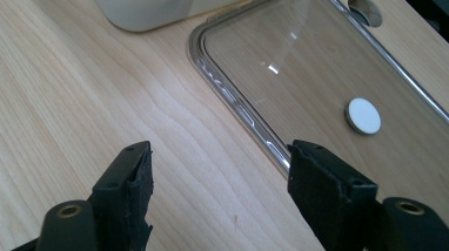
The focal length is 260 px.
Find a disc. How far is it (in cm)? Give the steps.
Position in the image: (363, 115)
Endpoints: (351, 99), (373, 133)
Size in the image = sqrt((373 - 351)**2 + (133 - 99)**2) = 40 px
True size ~ 3.6 cm
Distance = focal length * true size / size in the image = 260 * 3.6 / 40 = 23.4 cm
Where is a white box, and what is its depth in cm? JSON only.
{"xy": [152, 13], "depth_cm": 18.8}
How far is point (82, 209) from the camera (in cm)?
6.5
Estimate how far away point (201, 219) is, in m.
0.17
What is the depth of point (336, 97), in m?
0.24
